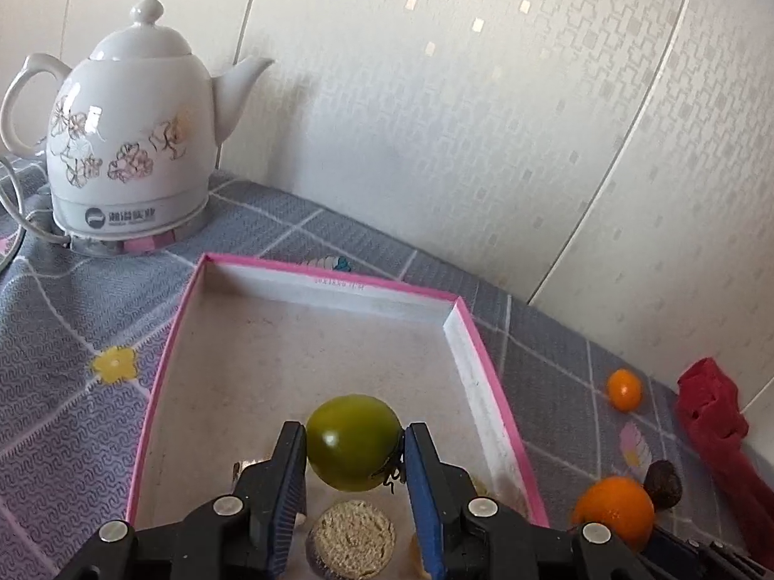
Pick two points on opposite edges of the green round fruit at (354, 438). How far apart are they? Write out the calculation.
Real span ≈ 3.2 cm
Edge pixels: (354, 394), (354, 491)
Apparent span = 491 - 394 = 97 px
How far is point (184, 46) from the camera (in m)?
0.215
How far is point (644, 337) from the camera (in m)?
0.342
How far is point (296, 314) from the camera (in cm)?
25.8
